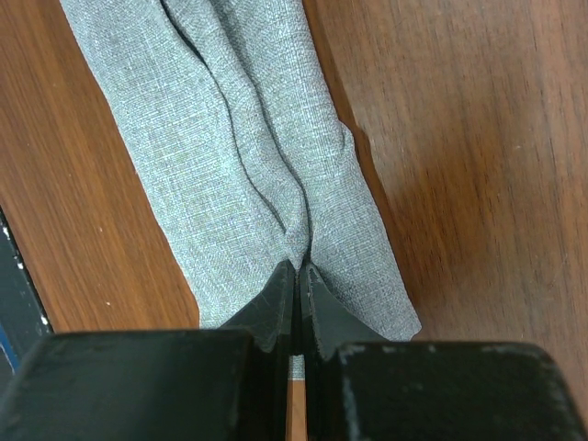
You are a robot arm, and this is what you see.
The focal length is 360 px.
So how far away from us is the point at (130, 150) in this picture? about 15.4 centimeters
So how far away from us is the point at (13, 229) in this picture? about 24.0 centimeters
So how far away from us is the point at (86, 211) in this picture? about 20.5 centimeters
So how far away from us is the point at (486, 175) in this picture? about 12.1 centimeters
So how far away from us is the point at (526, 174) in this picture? about 11.6 centimeters
